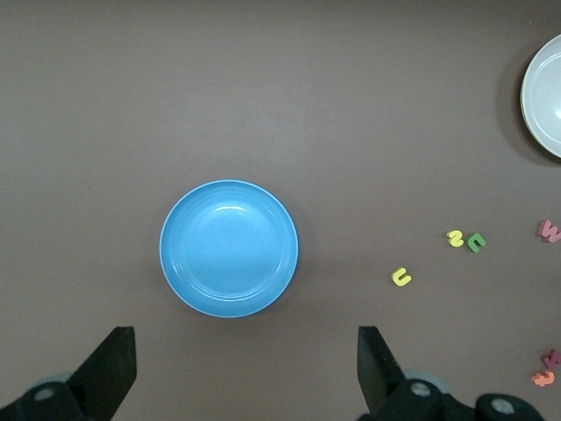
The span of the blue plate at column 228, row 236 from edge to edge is 196 millimetres.
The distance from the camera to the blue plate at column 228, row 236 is 554 millimetres.
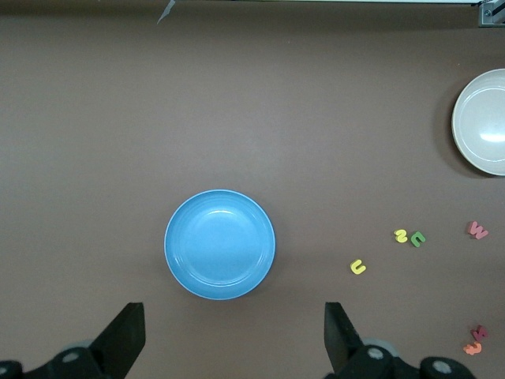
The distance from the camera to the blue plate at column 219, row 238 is 562 millimetres.
